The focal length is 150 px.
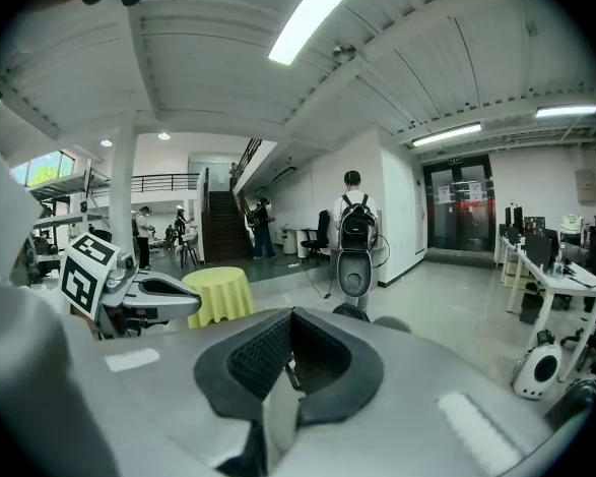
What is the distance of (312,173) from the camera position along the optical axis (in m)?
3.595

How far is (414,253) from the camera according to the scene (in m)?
2.996

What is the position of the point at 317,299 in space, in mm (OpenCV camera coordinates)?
(293, 924, 2232)

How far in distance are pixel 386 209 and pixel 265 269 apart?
7.992ft

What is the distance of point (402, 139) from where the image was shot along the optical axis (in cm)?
230.9

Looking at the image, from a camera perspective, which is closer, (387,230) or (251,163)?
(387,230)

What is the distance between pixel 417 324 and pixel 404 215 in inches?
79.52

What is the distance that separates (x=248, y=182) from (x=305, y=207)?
212.2 centimetres

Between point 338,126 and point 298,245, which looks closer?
point 338,126

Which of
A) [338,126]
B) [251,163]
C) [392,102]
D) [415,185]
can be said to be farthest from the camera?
[251,163]

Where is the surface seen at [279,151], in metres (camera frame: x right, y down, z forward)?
(-0.348, -1.682, 2.671)

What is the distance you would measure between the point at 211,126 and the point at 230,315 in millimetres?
2355

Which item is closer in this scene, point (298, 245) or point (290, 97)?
point (290, 97)

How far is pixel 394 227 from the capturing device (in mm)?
2388

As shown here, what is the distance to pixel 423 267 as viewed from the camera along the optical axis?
9.641ft

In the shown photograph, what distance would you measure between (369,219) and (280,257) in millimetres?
2785

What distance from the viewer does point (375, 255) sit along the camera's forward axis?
2.333m

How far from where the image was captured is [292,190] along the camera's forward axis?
4383 mm

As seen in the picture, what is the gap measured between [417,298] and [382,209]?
1475 mm

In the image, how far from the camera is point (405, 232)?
8.695ft

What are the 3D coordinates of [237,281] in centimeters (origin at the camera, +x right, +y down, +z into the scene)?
(-53.2, 37.8, 126.7)

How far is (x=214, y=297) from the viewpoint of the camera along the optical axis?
1083 mm

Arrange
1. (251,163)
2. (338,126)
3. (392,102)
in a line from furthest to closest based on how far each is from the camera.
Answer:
(251,163) → (338,126) → (392,102)
